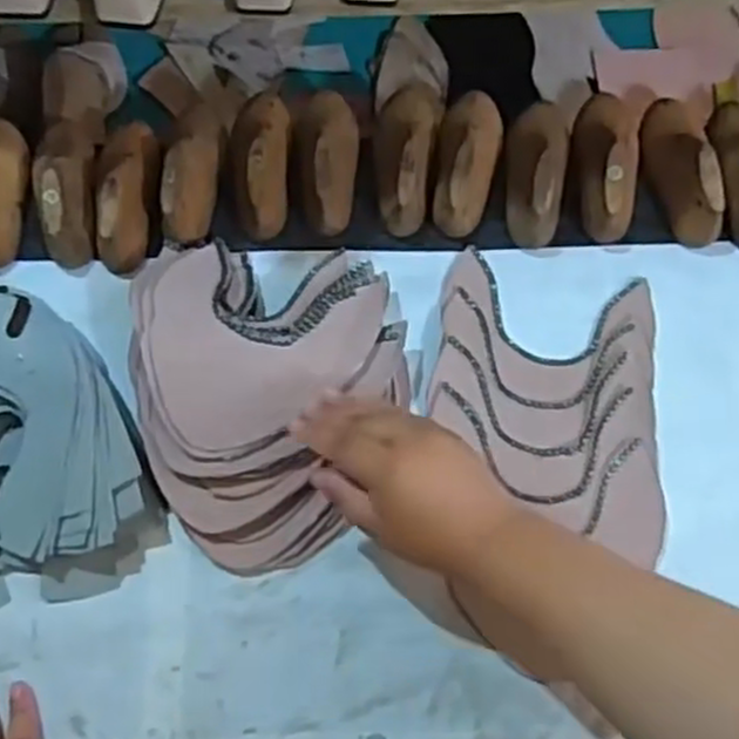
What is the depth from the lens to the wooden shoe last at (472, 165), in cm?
74.2
